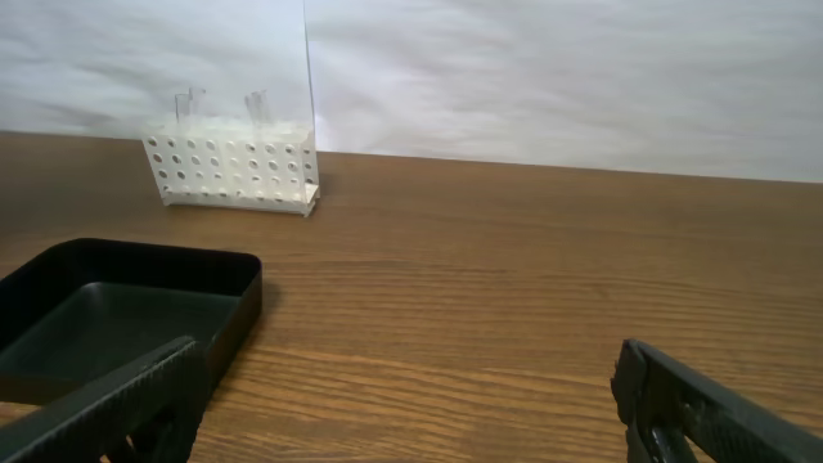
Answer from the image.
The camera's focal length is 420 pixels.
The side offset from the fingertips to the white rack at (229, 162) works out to 20 centimeters left.
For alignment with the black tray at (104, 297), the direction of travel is left.
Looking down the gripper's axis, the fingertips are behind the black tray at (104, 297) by 21 centimeters.
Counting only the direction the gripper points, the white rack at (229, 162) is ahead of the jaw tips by 36 centimeters.
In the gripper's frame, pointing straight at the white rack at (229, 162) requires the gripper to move down.
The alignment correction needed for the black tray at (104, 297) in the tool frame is 26 centimeters left and 14 centimeters down.
